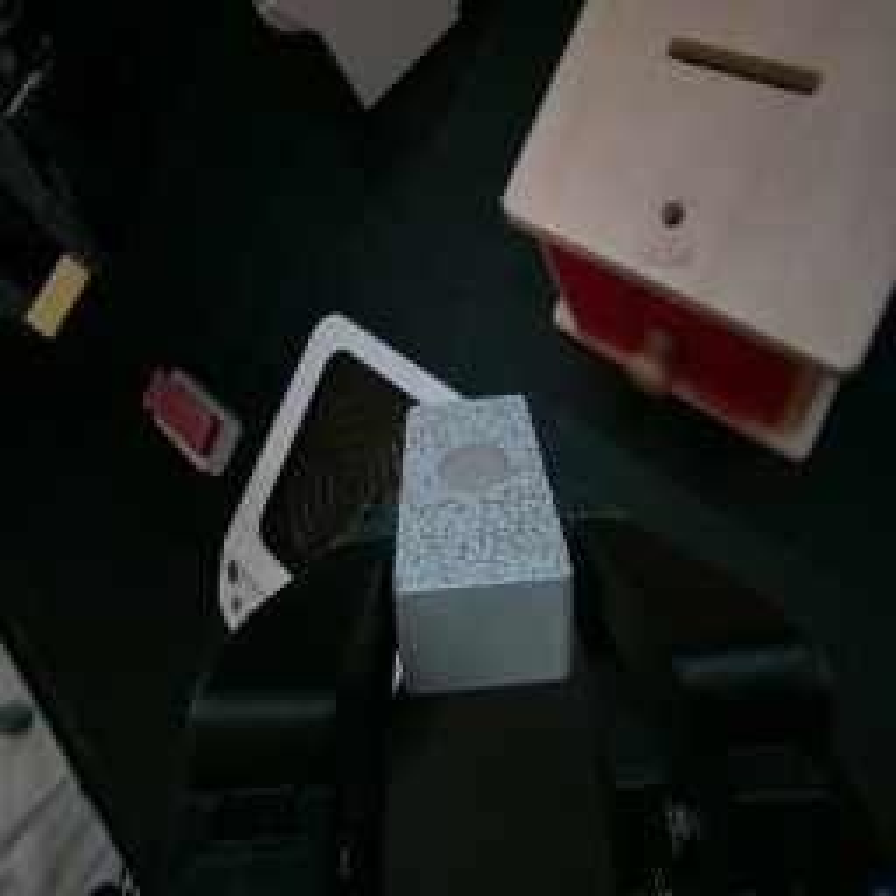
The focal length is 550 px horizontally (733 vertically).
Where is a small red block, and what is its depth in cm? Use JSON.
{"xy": [197, 414], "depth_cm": 42.8}
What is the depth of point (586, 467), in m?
0.317
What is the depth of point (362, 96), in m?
0.435
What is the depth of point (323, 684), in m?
0.073
